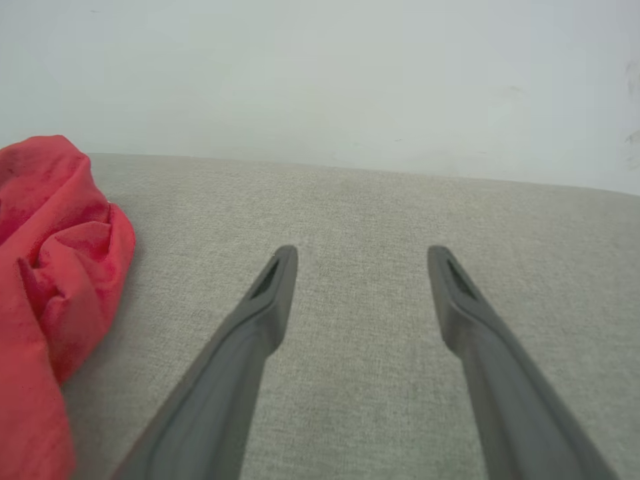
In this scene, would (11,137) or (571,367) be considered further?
(11,137)

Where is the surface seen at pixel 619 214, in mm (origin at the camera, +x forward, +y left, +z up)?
(278, -292, 25)

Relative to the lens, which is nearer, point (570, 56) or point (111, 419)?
point (111, 419)

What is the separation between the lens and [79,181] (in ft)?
0.78

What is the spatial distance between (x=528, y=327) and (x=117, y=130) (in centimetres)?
71.4

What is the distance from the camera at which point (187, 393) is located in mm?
65

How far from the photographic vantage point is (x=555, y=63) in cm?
40.5

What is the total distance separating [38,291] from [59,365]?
0.03m

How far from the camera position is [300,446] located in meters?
0.14

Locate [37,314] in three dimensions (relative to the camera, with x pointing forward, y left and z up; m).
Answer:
(0.147, 0.120, -0.032)

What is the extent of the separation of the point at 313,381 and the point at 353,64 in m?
0.46

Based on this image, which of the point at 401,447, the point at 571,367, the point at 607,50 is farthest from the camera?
the point at 607,50

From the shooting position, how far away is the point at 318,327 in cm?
18.2

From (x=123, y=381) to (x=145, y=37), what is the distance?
550 mm

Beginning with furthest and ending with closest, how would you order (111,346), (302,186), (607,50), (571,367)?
1. (607,50)
2. (302,186)
3. (111,346)
4. (571,367)

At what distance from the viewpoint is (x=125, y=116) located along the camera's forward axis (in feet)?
1.99

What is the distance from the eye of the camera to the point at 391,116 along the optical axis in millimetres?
498

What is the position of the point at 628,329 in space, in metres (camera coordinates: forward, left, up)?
(0.169, -0.184, -0.054)

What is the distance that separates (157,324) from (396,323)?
0.13m

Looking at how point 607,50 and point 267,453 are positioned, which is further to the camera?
point 607,50

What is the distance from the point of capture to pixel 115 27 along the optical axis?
52.2cm

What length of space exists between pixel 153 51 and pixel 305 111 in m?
0.26

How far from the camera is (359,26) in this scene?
44.2 cm
